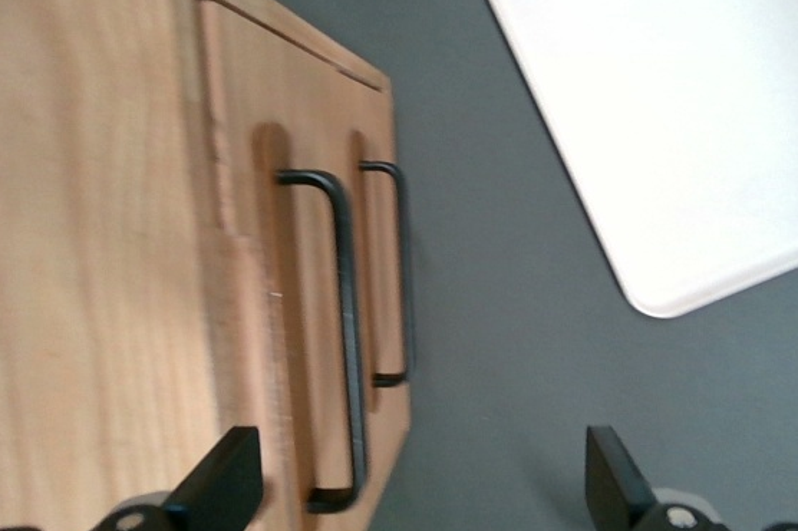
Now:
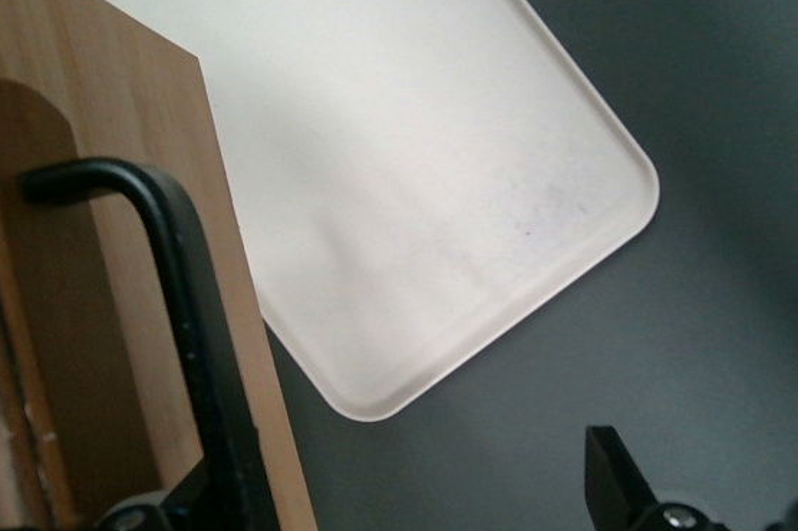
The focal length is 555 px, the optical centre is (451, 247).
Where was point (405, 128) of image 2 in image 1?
[740, 104]
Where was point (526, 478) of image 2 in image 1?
[754, 381]
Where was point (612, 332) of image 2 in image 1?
out of view
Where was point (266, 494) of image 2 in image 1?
on the gripper
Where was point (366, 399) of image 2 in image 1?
[653, 299]
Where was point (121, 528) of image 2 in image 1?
on the gripper
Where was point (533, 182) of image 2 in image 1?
out of view
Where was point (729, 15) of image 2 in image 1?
out of view
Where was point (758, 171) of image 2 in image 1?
out of view
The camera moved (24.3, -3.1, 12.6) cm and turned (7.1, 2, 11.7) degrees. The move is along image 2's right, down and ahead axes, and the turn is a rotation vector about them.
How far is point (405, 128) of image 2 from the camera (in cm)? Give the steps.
Match in image 1: (740, 104)
Lens distortion: small
Corrected for the turn = (740, 104) rotated by (-7.1, -2, -11.7) degrees = (682, 126)
Disparity in x = 682 - 405 = 277 px
Pixels from centre = 682 - 451 = 231 px
Depth = (focal length * move right - pixels from centre * move ahead) / disparity = (555 * 24.3 - 231 * 12.6) / 277 = (13486.5 - 2910.6) / 277 = 10575.9 / 277 = 38.2 cm
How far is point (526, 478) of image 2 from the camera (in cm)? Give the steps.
Match in image 1: (754, 381)
Lens distortion: small
Corrected for the turn = (754, 381) rotated by (-7.1, -2, -11.7) degrees = (766, 388)
Disparity in x = 766 - 526 = 240 px
Pixels from centre = 766 - 451 = 315 px
Depth = (focal length * move right - pixels from centre * move ahead) / disparity = (555 * 24.3 - 315 * 12.6) / 240 = (13486.5 - 3969) / 240 = 9517.5 / 240 = 39.7 cm
